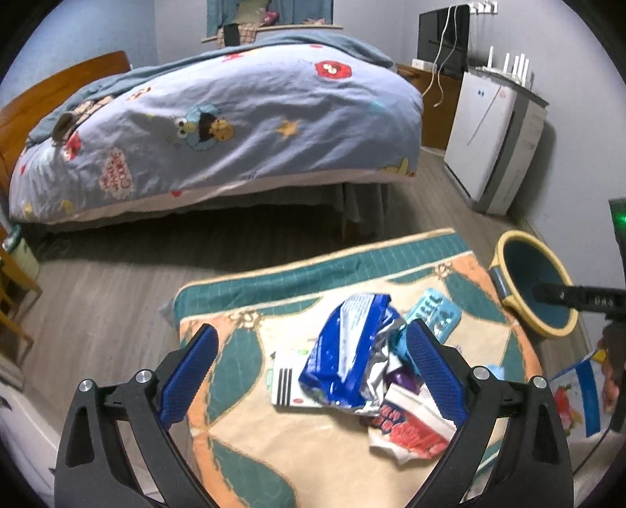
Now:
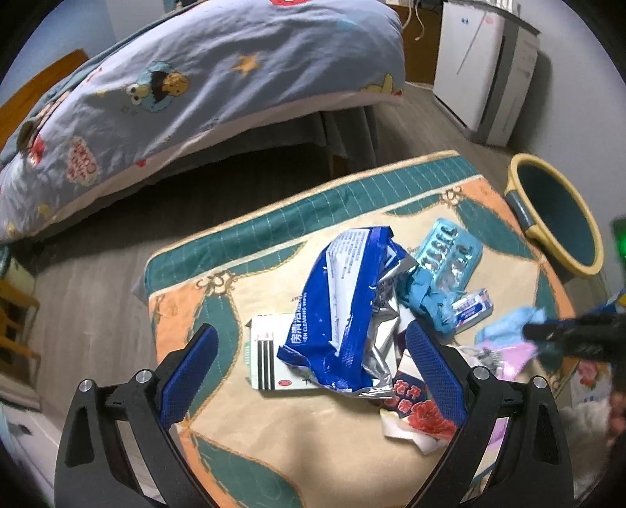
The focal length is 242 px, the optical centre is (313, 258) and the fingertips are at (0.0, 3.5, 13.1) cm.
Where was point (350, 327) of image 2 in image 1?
[354, 363]
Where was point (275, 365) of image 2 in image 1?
[292, 387]
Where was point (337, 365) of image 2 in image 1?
[341, 389]
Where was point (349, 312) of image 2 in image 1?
[354, 353]
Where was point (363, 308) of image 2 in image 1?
[364, 352]
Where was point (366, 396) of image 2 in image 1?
[360, 413]
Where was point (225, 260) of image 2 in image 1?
[255, 301]
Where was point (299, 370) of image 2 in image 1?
[312, 391]
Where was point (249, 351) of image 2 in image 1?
[271, 375]
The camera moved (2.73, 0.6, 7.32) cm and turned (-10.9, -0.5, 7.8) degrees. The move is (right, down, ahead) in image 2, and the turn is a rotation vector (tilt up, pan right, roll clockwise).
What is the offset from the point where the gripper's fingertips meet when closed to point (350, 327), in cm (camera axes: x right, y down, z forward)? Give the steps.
In image 1: (354, 363)
Lens distortion: too large to triangulate
Depth by eye ≈ 16.1 cm
Right of the camera ≈ 2.5 cm
Down from the camera ≈ 4.8 cm
From the fingertips = (right, down, depth) - fingertips = (2.5, 4.8, 16.1) - (0.0, 3.5, 13.1) = (2.5, 1.3, 3.0) cm
Between the fingers? no
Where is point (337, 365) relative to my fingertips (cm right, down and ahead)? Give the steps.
In image 1: (341, 389)
Lens distortion: too large to triangulate
Depth by eye ≈ 15.3 cm
Right of the camera ≈ 1.6 cm
Down from the camera ≈ 7.3 cm
From the fingertips = (right, down, depth) - fingertips = (1.6, 7.3, 15.3) - (0.0, 3.5, 13.1) = (1.6, 3.8, 2.2) cm
Between the fingers? no
